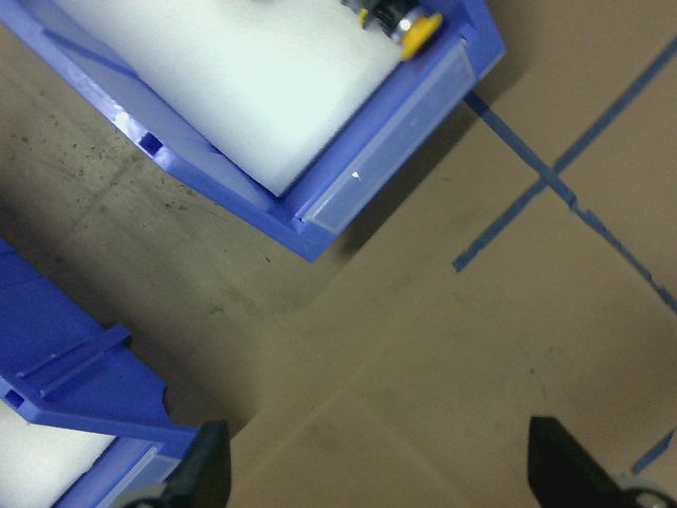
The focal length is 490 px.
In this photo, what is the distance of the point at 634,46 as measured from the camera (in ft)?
1.22

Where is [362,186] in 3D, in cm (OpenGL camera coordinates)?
(1.3, 4.5, -33.0)

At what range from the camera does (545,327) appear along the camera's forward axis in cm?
40.2

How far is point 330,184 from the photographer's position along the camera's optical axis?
325mm

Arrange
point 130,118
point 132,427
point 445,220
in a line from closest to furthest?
1. point 130,118
2. point 132,427
3. point 445,220

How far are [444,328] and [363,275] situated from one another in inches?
3.18

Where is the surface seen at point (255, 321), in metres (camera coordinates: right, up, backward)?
(-0.073, -0.057, -0.410)

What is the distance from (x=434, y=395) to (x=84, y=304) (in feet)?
1.00

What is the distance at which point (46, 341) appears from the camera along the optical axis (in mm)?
335

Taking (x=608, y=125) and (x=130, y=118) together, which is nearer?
(x=130, y=118)

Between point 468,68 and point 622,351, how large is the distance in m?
0.27

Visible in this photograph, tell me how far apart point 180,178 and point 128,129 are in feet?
0.12

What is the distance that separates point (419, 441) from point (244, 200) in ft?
0.86

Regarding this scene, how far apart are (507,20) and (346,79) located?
133 millimetres

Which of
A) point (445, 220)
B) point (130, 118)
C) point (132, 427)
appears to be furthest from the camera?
point (445, 220)

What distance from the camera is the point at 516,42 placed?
37.3 cm

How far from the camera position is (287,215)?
342 mm

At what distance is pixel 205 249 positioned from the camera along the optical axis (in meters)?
0.40

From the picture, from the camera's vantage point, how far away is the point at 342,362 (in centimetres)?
41.2

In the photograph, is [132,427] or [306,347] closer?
[132,427]

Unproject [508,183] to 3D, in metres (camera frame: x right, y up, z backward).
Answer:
(0.131, 0.055, -0.388)

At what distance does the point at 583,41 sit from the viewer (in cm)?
37.2

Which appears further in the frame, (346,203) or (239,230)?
(239,230)
